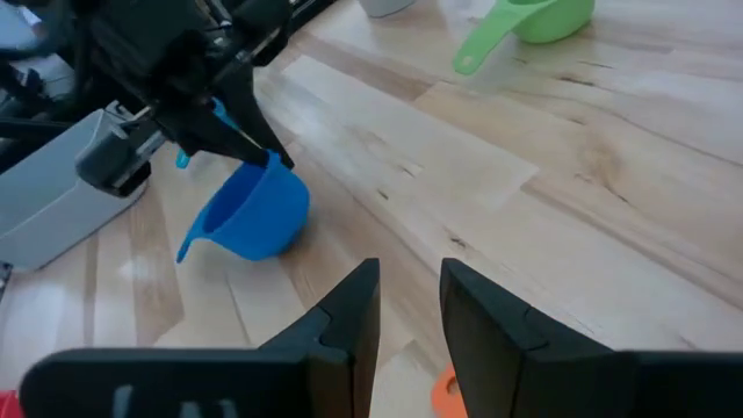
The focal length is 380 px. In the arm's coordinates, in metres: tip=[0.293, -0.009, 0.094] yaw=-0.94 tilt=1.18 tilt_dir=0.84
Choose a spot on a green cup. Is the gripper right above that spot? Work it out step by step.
Green cup: at (542, 21)
Where the gripper would land: (500, 387)
Offset right in the picture ~ 0.100 m
Offset up in the picture ~ 0.254 m
Picture right, in the arm's axes = (cos(yaw), sin(yaw)) = (cos(-0.94), sin(-0.94)) = (0.590, -0.808)
Picture up, in the arm's axes = (-sin(yaw), cos(yaw)) = (0.808, 0.590)
Move = offset right * picture right + offset up * picture up = 0.100 * (0.590, -0.808) + 0.254 * (0.808, 0.590) = (0.264, 0.069) m
Goal = tip + move = (0.293, -0.009) + (0.264, 0.069) = (0.557, 0.060) m
Distance to move = sqrt(0.264**2 + 0.069**2) = 0.273 m
Lined up (within 0.02 m)? 0.273 >= 0.02, so no
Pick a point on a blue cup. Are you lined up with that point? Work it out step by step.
Blue cup: at (251, 218)
Where the gripper would land: (500, 387)
Offset right in the picture ~ -0.126 m
Offset up in the picture ~ 0.108 m
Picture right, in the arm's axes = (cos(yaw), sin(yaw)) = (cos(-0.94), sin(-0.94)) = (0.590, -0.808)
Picture up, in the arm's axes = (-sin(yaw), cos(yaw)) = (0.808, 0.590)
Move = offset right * picture right + offset up * picture up = -0.126 * (0.590, -0.808) + 0.108 * (0.808, 0.590) = (0.013, 0.166) m
Goal = tip + move = (0.293, -0.009) + (0.013, 0.166) = (0.306, 0.157) m
Distance to move = sqrt(0.013**2 + 0.166**2) = 0.167 m
Lined up (within 0.02 m)? 0.167 >= 0.02, so no
